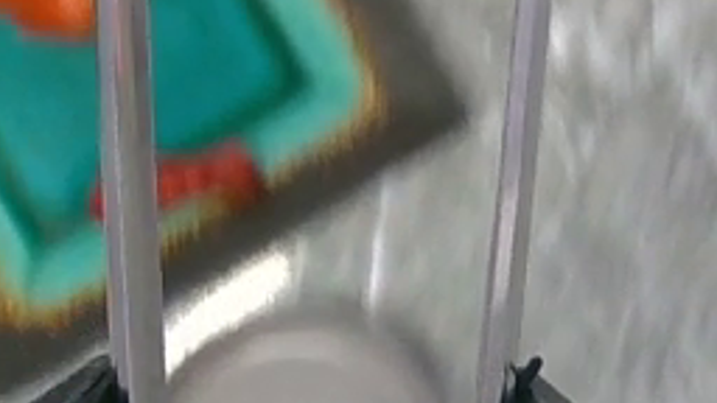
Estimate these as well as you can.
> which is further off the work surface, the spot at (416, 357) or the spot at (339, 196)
the spot at (339, 196)
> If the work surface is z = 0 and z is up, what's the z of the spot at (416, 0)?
0.0cm
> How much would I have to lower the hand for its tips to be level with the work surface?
27.3cm
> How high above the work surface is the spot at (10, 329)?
2.1cm
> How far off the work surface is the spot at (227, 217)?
2.0cm
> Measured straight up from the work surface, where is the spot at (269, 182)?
1.8cm
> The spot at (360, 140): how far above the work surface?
1.9cm
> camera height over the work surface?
42.3cm
